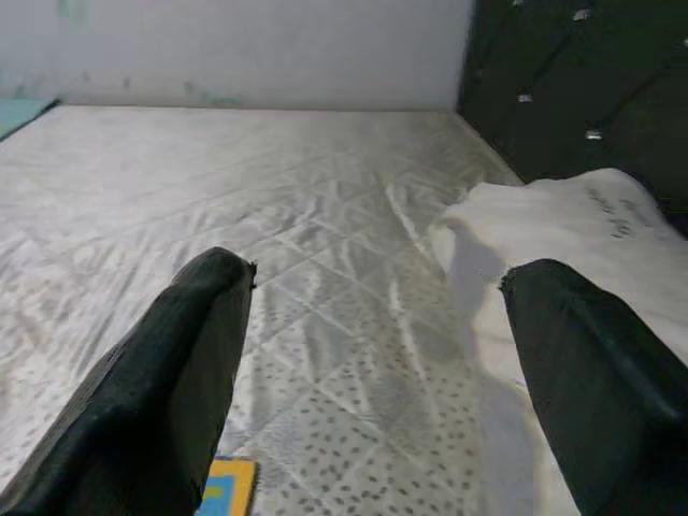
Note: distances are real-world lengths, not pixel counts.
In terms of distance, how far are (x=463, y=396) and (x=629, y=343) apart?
1.699 ft

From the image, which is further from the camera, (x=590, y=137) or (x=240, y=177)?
(x=240, y=177)

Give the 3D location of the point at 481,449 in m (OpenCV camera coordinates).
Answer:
(0.152, 0.221, 0.490)

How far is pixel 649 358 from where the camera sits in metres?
0.065

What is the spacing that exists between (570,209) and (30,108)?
1.422 m

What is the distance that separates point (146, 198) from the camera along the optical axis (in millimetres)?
892

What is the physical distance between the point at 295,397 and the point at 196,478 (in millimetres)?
475

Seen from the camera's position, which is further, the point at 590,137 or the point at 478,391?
the point at 590,137

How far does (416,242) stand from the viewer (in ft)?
2.684

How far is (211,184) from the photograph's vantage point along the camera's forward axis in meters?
0.953

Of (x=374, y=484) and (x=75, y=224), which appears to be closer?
(x=374, y=484)

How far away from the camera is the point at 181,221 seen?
827 mm

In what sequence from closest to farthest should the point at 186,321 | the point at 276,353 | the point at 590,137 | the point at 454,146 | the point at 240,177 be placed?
1. the point at 186,321
2. the point at 276,353
3. the point at 590,137
4. the point at 240,177
5. the point at 454,146

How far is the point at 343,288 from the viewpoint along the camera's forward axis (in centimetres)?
69.8

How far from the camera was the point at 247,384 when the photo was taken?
53.5cm

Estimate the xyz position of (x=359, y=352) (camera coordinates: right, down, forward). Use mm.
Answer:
(18, 134, 592)

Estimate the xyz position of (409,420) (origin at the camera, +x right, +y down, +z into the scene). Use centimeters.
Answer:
(7.4, 19.6, 51.2)

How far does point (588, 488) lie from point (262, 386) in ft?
1.636

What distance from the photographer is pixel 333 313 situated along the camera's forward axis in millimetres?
650

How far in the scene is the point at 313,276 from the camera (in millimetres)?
718

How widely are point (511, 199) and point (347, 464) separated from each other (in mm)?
438

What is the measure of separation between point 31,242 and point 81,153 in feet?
1.276

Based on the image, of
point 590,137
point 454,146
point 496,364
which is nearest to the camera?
point 496,364
